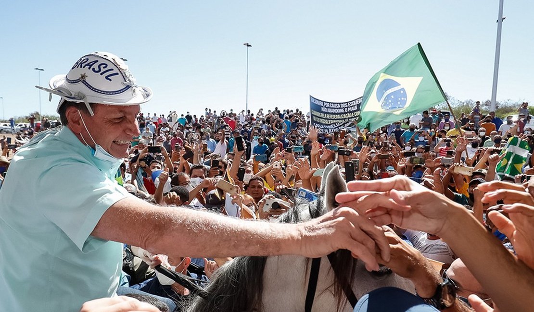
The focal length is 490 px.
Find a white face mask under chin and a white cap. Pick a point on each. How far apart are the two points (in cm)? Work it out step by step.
White face mask under chin: pixel (97, 147), depth ≈ 134.7 cm
White cap: pixel (98, 83), depth ≈ 132.5 cm
Gap across the image ≈ 17.5 cm
Depth gap = 134.7 − 132.5 = 2.2 cm
Distance = √(gap across the image² + depth gap²) = √(17.5² + 2.2²) = 17.6 cm
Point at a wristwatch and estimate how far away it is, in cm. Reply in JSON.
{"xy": [442, 295], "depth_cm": 122.9}
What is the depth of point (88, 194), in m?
1.079
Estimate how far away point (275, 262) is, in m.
1.195
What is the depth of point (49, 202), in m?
1.108
